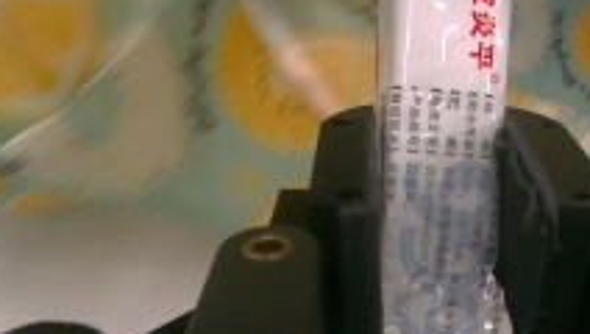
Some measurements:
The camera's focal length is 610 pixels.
[request] what depth is the spot at (x=335, y=296) at
Answer in millimeters. Leave out the unit.
[reply] 82
[request] Checking: how far is the spot at (x=160, y=221) from my camera right now (millimeters)? Leave out the unit.
[reply] 215
[request] Looking at this photo, what's the depth of the spot at (x=282, y=84) (millimeters)? Leave out the unit.
[reply] 225
[request] How far would I have to move to get from the spot at (x=190, y=109) to the spot at (x=179, y=301) in a straight line (millimeters)? Leave out the unit.
[reply] 66
[request] The spot at (x=160, y=221) to the spot at (x=279, y=62), how far (millimeters)? Leave out the unit.
[reply] 70
[request] Please tell me the depth of the spot at (x=279, y=62) as seen from the camera. Answer in millimeters. Leave out the unit.
[reply] 227
[request] depth from camera for the spot at (x=179, y=301)
Answer in millimeters. Leave out the unit.
[reply] 206
